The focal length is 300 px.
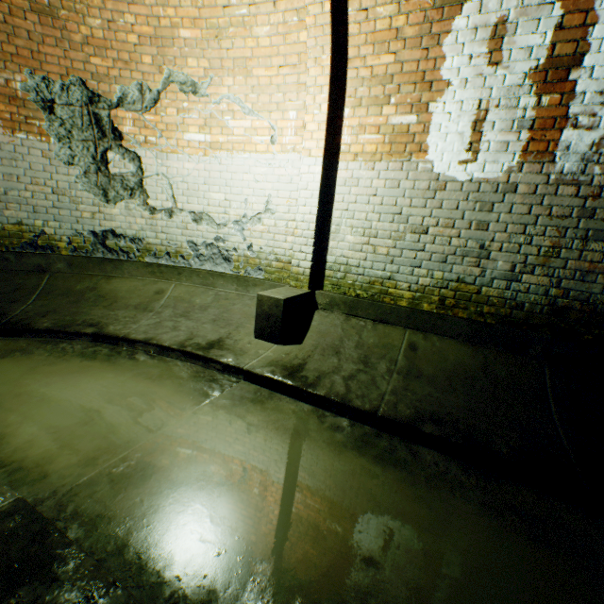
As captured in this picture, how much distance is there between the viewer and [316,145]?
11.3 feet

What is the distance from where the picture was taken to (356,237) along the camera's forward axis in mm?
3648

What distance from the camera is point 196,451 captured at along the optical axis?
1.89m

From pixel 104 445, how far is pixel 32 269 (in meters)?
3.74

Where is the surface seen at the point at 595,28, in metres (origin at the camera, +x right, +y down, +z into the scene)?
(2.36, -2.19, 2.43)

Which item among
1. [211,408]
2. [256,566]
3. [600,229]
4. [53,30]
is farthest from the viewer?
[53,30]

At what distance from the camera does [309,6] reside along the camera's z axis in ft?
9.87

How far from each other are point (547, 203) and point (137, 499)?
3.89 meters

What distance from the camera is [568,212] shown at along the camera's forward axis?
9.06 ft

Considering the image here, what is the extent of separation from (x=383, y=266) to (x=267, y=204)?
1753mm

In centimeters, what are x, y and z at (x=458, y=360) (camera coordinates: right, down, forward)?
(154, 58, 298)

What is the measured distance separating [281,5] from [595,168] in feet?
11.5

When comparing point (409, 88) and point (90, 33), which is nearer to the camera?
point (409, 88)

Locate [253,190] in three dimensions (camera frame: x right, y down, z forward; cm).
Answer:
(-66, -151, 408)

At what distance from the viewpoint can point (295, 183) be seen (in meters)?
3.85

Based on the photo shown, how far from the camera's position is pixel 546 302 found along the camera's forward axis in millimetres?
2939

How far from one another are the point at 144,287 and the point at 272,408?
116 inches

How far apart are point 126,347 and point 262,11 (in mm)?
3982

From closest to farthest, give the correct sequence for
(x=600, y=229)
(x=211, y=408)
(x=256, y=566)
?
1. (x=256, y=566)
2. (x=211, y=408)
3. (x=600, y=229)

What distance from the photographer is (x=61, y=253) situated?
4.40m

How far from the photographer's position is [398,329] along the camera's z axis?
3.39m

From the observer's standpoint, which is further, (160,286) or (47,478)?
(160,286)

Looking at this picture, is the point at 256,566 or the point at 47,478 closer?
the point at 256,566
